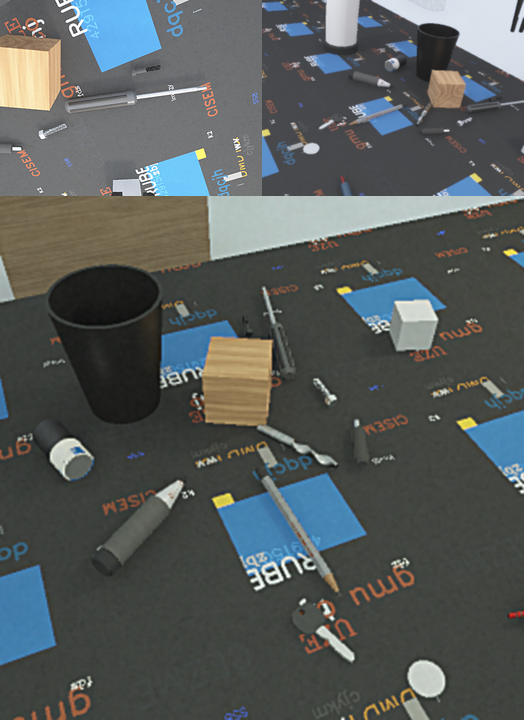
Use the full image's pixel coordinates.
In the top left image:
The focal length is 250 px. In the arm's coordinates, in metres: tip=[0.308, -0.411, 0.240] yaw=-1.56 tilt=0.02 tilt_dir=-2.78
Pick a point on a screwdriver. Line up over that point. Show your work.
Screwdriver: pixel (116, 99)
Going straight down, the gripper lands at: (123, 91)
Gap right in the picture ≈ -0.007 m
Gap up in the picture ≈ -0.006 m
Picture right, in the arm's axes = (cos(yaw), sin(yaw)) = (cos(-1.56), sin(-1.56)) = (0.011, -1.000)
Picture up, in the arm's axes = (-sin(yaw), cos(yaw)) = (1.000, 0.011)
Move = gap right × picture right + gap up × picture up = -0.007 × (0.011, -1.000) + (-0.006) × (1.000, 0.011) = (-0.006, 0.007) m
Goal = tip + move = (0.308, -0.411) + (-0.006, 0.007) = (0.302, -0.404) m
Distance to move = √((-0.006)² + 0.007²) = 0.009 m
Already lined up (within 0.02 m)? 0.009 < 0.02, so yes
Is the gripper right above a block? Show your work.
Block: pixel (22, 71)
Going straight down, the gripper lands at: (123, 91)
Gap right in the picture ≈ -0.085 m
Gap up in the picture ≈ 0.035 m
Picture right, in the arm's axes = (cos(yaw), sin(yaw)) = (cos(-1.56), sin(-1.56)) = (0.011, -1.000)
Picture up, in the arm's axes = (-sin(yaw), cos(yaw)) = (1.000, 0.011)
Move = gap right × picture right + gap up × picture up = -0.085 × (0.011, -1.000) + 0.035 × (1.000, 0.011) = (0.034, 0.085) m
Goal = tip + move = (0.308, -0.411) + (0.034, 0.085) = (0.342, -0.326) m
Distance to move = √(0.034² + 0.085²) = 0.092 m
Lined up (within 0.02 m)? 0.092 ≥ 0.02, so no
